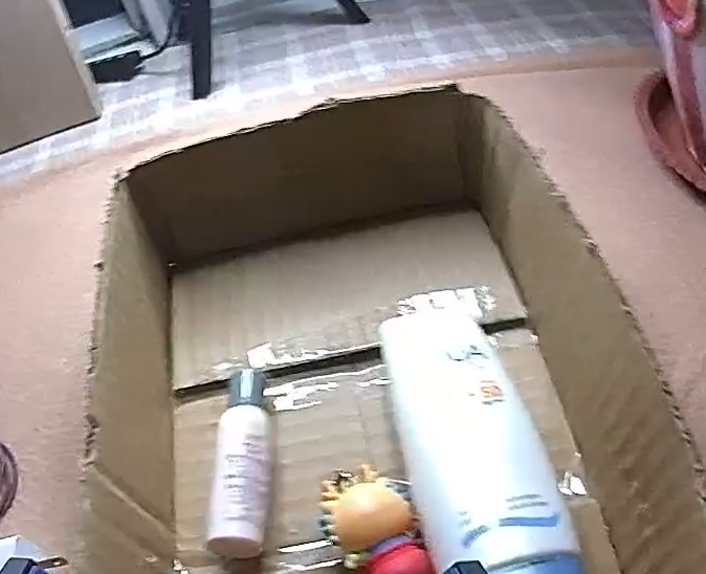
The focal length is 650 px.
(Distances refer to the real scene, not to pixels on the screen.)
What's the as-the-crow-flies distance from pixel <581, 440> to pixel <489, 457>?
about 5.0 cm
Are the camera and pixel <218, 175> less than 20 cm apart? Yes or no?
no
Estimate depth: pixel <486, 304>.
about 27.5 cm
